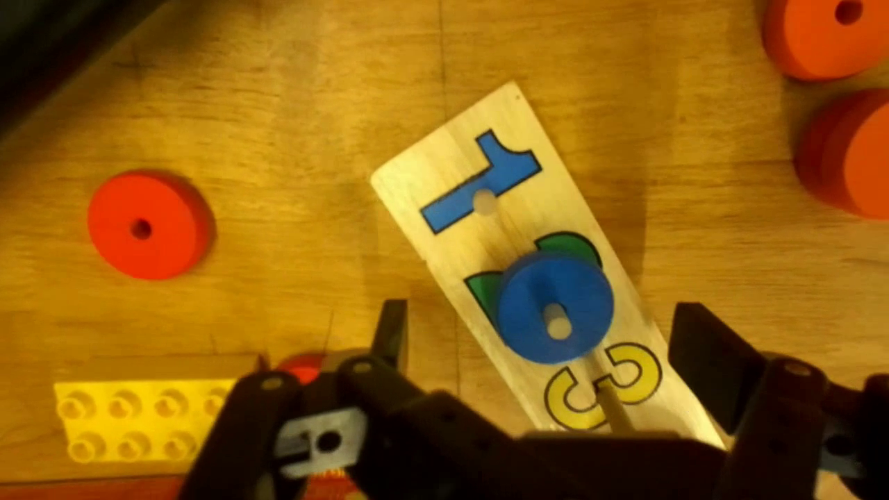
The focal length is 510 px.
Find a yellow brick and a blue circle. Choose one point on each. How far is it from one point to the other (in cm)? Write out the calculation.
Yellow brick: at (150, 424), depth ≈ 17.2 cm
Blue circle: at (521, 299), depth ≈ 15.4 cm
Offset in the image plane ≈ 13.0 cm
Depth offset = 17.2 − 15.4 = 1.8 cm
Distance = √(offset in the image plane² + depth offset²) = √(13.0² + 1.8²) = 13.1 cm
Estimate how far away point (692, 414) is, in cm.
18.0
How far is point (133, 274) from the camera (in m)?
0.169
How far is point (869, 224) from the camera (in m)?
0.169
